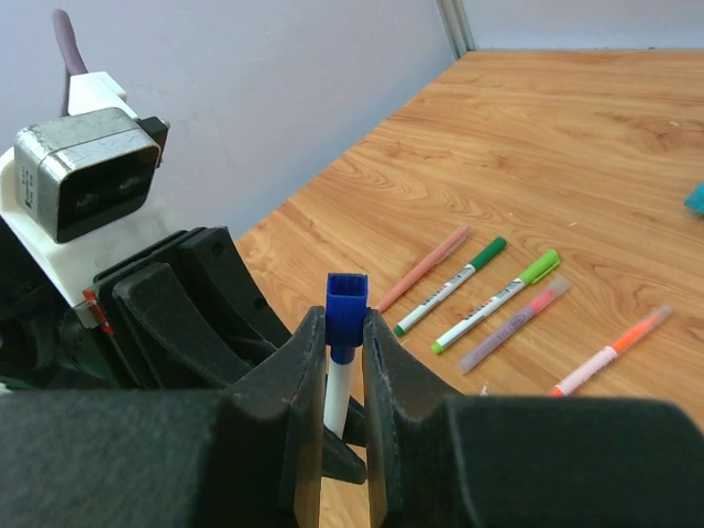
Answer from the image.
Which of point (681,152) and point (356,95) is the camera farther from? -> My answer is point (356,95).
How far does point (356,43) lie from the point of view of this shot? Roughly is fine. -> 73 cm from the camera.
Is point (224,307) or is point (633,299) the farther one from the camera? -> point (633,299)
